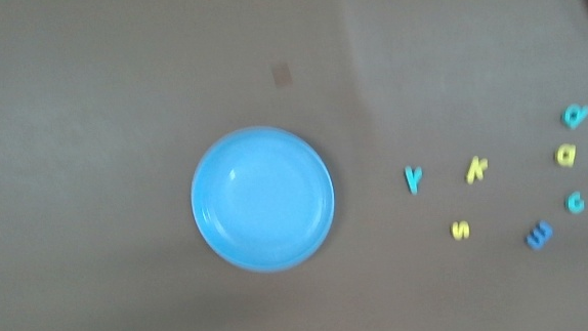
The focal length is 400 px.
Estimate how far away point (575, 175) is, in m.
0.57
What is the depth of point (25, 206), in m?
0.57
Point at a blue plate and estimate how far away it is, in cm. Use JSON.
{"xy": [262, 196], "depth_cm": 56.7}
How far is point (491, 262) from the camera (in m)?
0.60
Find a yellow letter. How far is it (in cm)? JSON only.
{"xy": [565, 155], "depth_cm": 56.6}
